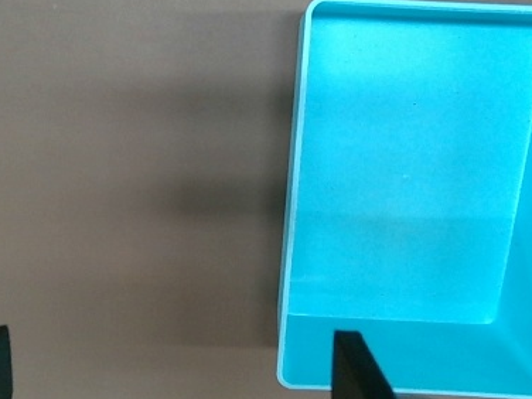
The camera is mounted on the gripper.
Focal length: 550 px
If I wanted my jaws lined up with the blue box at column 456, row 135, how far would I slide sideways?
right: 24.2 centimeters

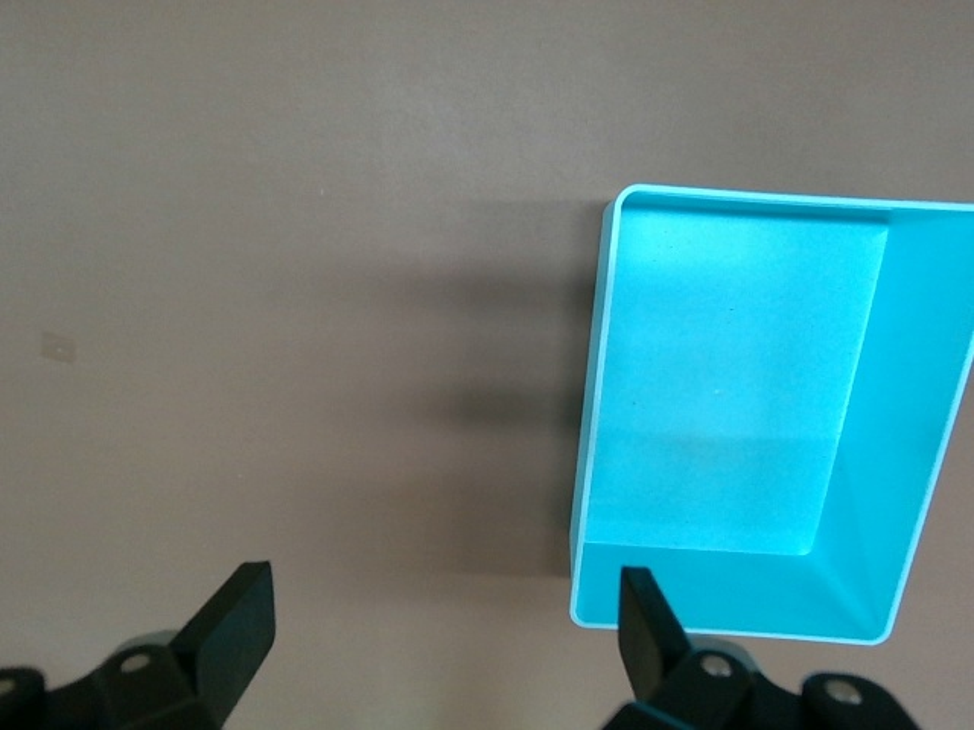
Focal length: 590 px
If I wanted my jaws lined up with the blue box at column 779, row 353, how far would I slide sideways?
right: 25.4 centimeters

